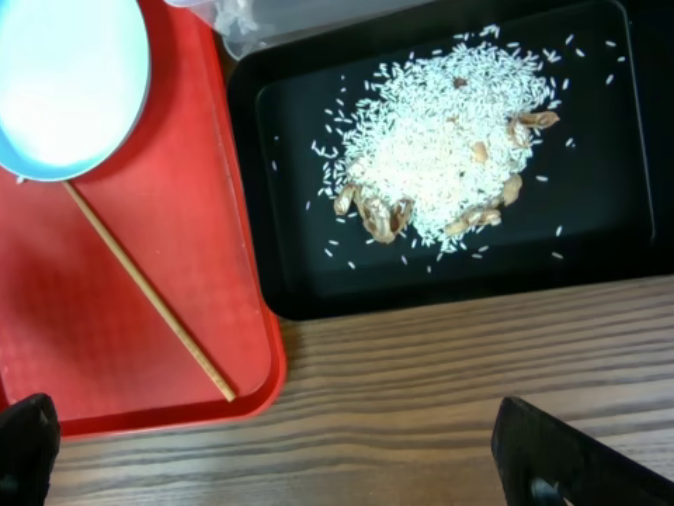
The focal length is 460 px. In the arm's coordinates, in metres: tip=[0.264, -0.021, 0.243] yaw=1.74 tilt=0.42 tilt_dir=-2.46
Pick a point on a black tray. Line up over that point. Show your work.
Black tray: at (626, 191)
Going straight down, the gripper lands at: (349, 276)
Error right in the picture ≈ 0.178 m
Error up in the picture ≈ 0.062 m
Picture right, in the arm's axes = (cos(yaw), sin(yaw)) = (cos(1.74), sin(1.74)) = (-0.168, 0.986)
Picture up, in the arm's axes = (-sin(yaw), cos(yaw)) = (-0.986, -0.168)
Move = error right * picture right + error up * picture up = 0.178 * (-0.168, 0.986) + 0.062 * (-0.986, -0.168) = (-0.091, 0.165) m
Goal = tip + move = (0.264, -0.021) + (-0.091, 0.165) = (0.173, 0.144) m
Length of the move = sqrt((-0.091)^2 + 0.165^2) = 0.188 m
Lined up before moving (within 0.02 m)? 0.188 >= 0.02, so no
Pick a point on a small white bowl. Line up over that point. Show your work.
Small white bowl: at (52, 61)
Going straight down, the gripper lands at: (349, 276)
Error right in the picture ≈ -0.252 m
Error up in the picture ≈ 0.176 m
Picture right, in the arm's axes = (cos(yaw), sin(yaw)) = (cos(1.74), sin(1.74)) = (-0.168, 0.986)
Picture up, in the arm's axes = (-sin(yaw), cos(yaw)) = (-0.986, -0.168)
Move = error right * picture right + error up * picture up = -0.252 * (-0.168, 0.986) + 0.176 * (-0.986, -0.168) = (-0.131, -0.278) m
Goal = tip + move = (0.264, -0.021) + (-0.131, -0.278) = (0.133, -0.299) m
Length of the move = sqrt((-0.131)^2 + (-0.278)^2) = 0.307 m
Lined up before moving (within 0.02 m)? 0.307 >= 0.02, so no
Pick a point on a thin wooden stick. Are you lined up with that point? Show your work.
Thin wooden stick: at (108, 239)
Going straight down, the gripper lands at: (349, 276)
Error right in the picture ≈ -0.204 m
Error up in the picture ≈ 0.025 m
Picture right, in the arm's axes = (cos(yaw), sin(yaw)) = (cos(1.74), sin(1.74)) = (-0.168, 0.986)
Picture up, in the arm's axes = (-sin(yaw), cos(yaw)) = (-0.986, -0.168)
Move = error right * picture right + error up * picture up = -0.204 * (-0.168, 0.986) + 0.025 * (-0.986, -0.168) = (0.010, -0.205) m
Goal = tip + move = (0.264, -0.021) + (0.010, -0.205) = (0.274, -0.226) m
Length of the move = sqrt(0.010^2 + (-0.205)^2) = 0.205 m
Lined up (within 0.02 m)? 0.205 >= 0.02, so no
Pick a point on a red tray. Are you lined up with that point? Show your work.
Red tray: at (69, 336)
Going straight down, the gripper lands at: (349, 276)
Error right in the picture ≈ -0.249 m
Error up in the picture ≈ -0.063 m
Picture right, in the arm's axes = (cos(yaw), sin(yaw)) = (cos(1.74), sin(1.74)) = (-0.168, 0.986)
Picture up, in the arm's axes = (-sin(yaw), cos(yaw)) = (-0.986, -0.168)
Move = error right * picture right + error up * picture up = -0.249 * (-0.168, 0.986) + (-0.063) * (-0.986, -0.168) = (0.104, -0.235) m
Goal = tip + move = (0.264, -0.021) + (0.104, -0.235) = (0.368, -0.256) m
Length of the move = sqrt(0.104^2 + (-0.235)^2) = 0.257 m
Lined up (within 0.02 m)? 0.257 >= 0.02, so no
